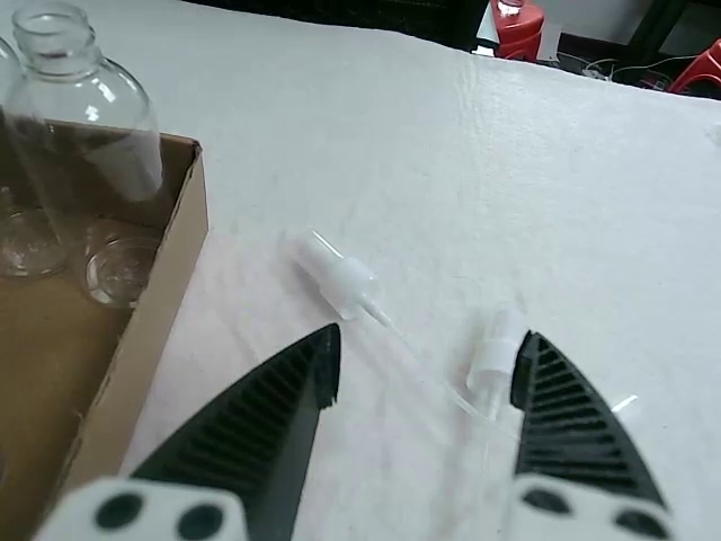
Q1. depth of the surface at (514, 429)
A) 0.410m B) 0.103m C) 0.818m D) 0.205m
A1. D) 0.205m

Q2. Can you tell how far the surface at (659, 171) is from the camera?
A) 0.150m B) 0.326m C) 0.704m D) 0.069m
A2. B) 0.326m

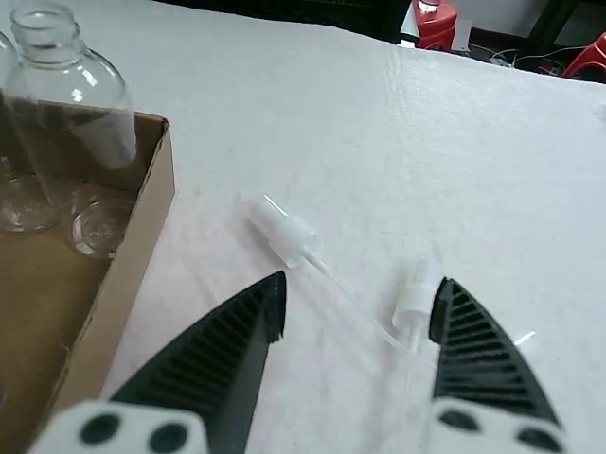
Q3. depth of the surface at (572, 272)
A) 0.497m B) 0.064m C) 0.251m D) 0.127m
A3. C) 0.251m

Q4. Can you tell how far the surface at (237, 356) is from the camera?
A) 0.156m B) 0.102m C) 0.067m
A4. B) 0.102m

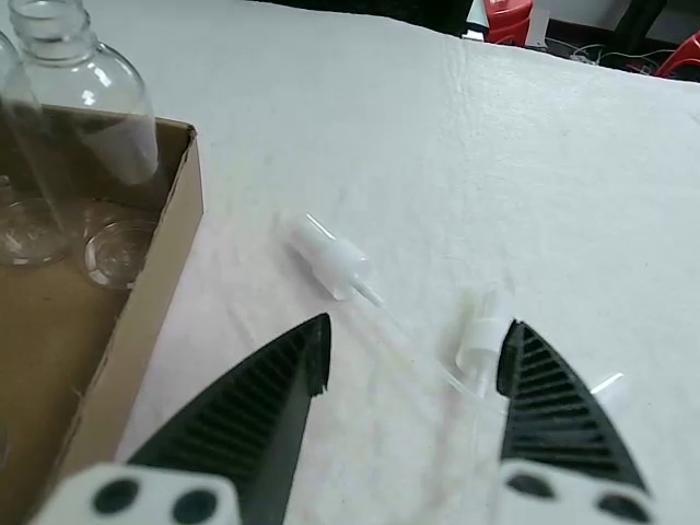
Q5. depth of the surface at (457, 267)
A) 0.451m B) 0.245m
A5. B) 0.245m

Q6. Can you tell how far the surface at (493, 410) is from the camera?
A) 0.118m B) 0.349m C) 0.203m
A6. C) 0.203m

